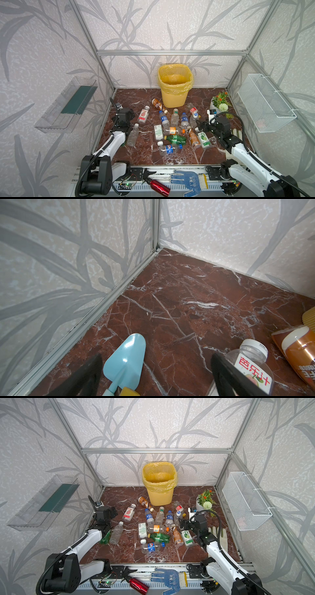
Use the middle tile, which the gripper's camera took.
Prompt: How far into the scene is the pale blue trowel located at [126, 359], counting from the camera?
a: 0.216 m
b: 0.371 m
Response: a

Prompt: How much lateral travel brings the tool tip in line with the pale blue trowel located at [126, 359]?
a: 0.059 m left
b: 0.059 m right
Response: a

